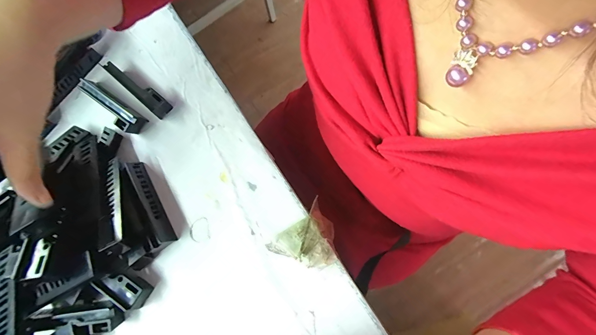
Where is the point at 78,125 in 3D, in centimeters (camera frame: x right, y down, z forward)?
(-25.3, -4.9, 33.4)

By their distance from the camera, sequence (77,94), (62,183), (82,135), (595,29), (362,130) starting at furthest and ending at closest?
(77,94)
(82,135)
(62,183)
(362,130)
(595,29)

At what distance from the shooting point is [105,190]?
0.280 metres

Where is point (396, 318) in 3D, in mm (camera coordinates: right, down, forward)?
(309, 472, 907)

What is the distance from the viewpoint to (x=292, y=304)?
0.844ft

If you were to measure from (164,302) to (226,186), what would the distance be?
4.83 inches

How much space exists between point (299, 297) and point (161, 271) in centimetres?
13.7

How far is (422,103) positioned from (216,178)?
0.206 metres

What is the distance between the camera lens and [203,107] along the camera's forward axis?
0.331 meters

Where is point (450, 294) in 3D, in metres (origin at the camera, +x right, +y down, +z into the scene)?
(0.473, 0.394, 0.900)

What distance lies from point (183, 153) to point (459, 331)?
0.945 metres

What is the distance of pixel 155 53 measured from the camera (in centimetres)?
36.3

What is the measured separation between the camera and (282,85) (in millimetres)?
1214

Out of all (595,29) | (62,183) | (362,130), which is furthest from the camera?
(62,183)

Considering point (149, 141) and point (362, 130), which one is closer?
point (362, 130)

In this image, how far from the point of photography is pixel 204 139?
1.045 feet

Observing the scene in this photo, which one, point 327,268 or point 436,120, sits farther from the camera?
point 327,268

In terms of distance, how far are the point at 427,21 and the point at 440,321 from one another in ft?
3.138

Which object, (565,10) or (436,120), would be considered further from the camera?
(436,120)

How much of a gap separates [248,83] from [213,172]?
3.223 ft

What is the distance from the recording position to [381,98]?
216 millimetres

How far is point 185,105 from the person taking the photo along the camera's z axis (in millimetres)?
335

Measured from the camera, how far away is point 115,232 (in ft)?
0.844
